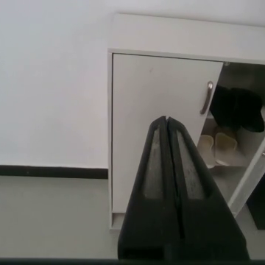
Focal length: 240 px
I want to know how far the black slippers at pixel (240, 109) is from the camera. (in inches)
The black slippers at pixel (240, 109) appears at a camera distance of 27.3 in.
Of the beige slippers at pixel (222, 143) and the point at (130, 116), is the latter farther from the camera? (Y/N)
N
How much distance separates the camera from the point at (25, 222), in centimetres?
Measured from the camera, the point at (25, 222) is 97.6 cm away.
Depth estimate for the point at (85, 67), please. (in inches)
The depth of the point at (85, 67) is 31.1 in.
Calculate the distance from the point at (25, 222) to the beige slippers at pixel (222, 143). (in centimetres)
Measured in 3D, the distance from the point at (25, 222) to the beige slippers at pixel (222, 143) is 82.6 cm.
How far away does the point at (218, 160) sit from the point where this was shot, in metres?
The distance between the lens and the point at (218, 160) is 0.795 m.
